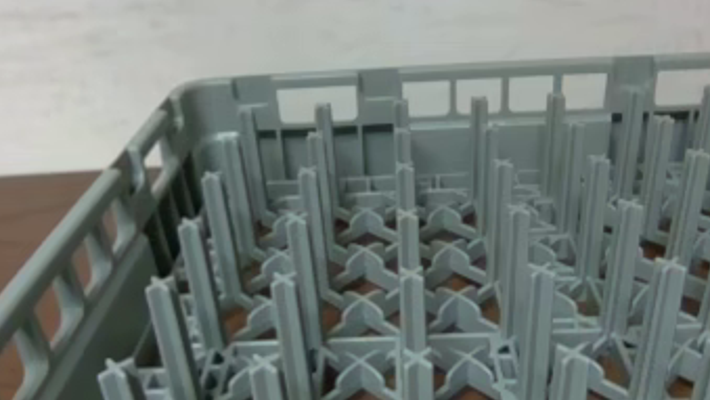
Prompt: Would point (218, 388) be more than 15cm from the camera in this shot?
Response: Yes.

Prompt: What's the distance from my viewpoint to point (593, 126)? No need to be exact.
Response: 48cm.

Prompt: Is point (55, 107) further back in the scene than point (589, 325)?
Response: Yes.

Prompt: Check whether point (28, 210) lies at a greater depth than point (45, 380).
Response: Yes.

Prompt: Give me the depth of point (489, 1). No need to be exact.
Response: 56cm.

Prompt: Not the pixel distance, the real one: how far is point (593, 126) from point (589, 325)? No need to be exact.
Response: 16cm.

